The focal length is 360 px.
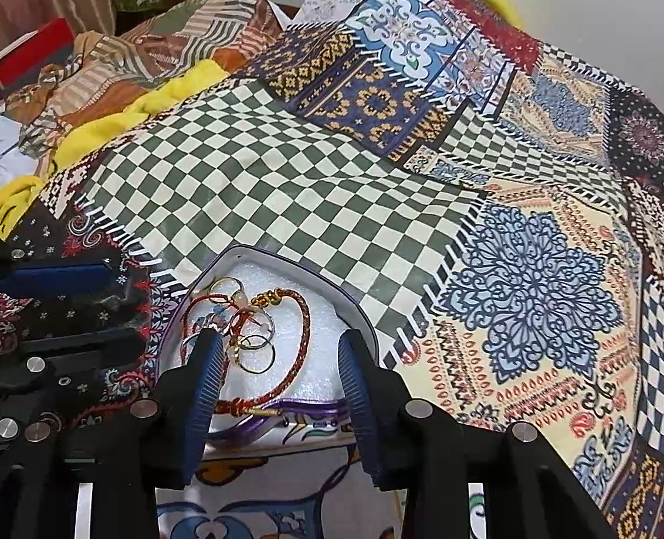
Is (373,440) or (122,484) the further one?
(373,440)

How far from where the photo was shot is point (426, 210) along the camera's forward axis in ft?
0.794

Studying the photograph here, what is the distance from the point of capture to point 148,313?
7.70 inches

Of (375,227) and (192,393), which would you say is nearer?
(192,393)

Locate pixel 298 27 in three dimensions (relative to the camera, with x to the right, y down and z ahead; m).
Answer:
(-0.032, -0.318, 0.400)

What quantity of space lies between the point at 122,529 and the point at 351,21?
44.2 cm

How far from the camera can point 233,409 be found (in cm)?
13.8

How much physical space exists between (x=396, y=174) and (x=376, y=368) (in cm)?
21.7

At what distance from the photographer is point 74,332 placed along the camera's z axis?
169 millimetres

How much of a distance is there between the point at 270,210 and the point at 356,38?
24.4cm

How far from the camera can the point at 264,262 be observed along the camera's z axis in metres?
0.187

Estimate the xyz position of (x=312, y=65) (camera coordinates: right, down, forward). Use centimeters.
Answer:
(-1.3, -19.8, 31.4)

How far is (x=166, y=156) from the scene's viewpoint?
242mm

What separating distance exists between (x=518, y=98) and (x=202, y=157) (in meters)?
0.406

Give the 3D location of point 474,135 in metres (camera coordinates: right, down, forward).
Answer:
(0.157, -0.139, 0.349)

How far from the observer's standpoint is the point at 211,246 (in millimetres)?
223

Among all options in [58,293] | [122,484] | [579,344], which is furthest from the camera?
[579,344]

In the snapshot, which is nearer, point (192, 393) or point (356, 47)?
point (192, 393)

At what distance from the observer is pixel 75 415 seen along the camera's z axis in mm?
148

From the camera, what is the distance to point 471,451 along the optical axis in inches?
2.73

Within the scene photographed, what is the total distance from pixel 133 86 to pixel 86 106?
0.342 ft

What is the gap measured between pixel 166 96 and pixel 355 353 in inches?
16.29

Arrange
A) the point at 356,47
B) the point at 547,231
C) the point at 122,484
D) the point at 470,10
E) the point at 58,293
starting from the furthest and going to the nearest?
the point at 470,10 > the point at 356,47 > the point at 547,231 > the point at 58,293 > the point at 122,484
